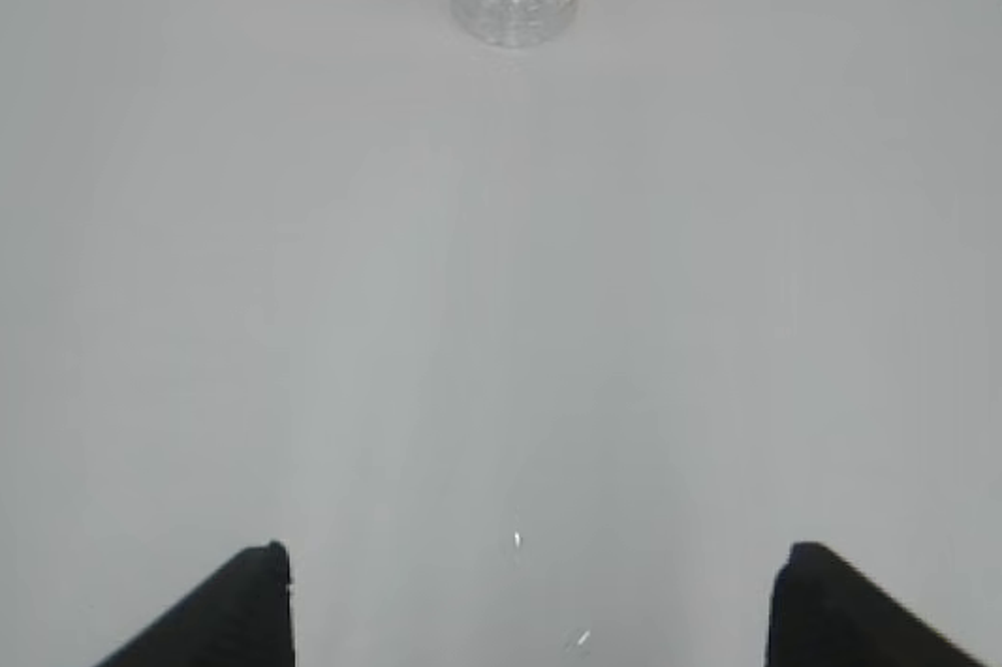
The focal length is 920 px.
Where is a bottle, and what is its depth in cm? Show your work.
Pixel: (512, 4)
Opposite edges: (452, 6), (576, 6)
Span in pixels = 576 - 452 = 124 px
Real span ≈ 6.0 cm
Distance from the camera = focal length · real span / span in pixels = 920 · 6.0 / 124 = 44.5 cm
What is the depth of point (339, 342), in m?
0.369
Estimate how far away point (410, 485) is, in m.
0.342
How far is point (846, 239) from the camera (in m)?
0.400
